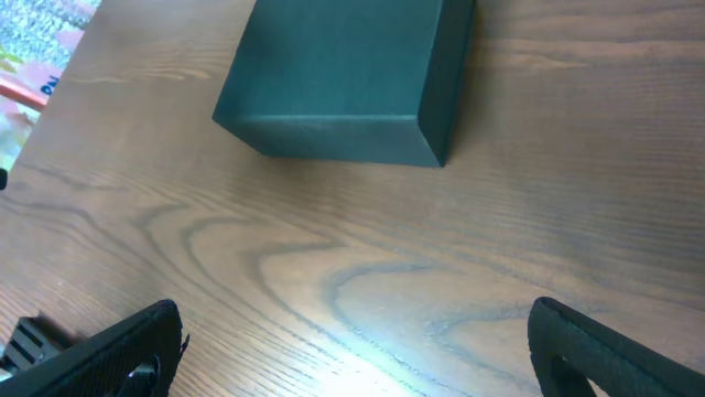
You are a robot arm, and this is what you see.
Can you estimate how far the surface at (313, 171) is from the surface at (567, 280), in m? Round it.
roughly 0.24 m
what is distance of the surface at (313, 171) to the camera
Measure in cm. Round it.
Estimated at 36 cm.
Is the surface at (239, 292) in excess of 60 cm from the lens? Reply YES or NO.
NO.
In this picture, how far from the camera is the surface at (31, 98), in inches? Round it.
It's about 36 in away.
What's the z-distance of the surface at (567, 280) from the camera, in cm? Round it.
Looks like 24 cm.
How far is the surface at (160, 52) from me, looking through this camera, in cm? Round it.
Looks like 60 cm.
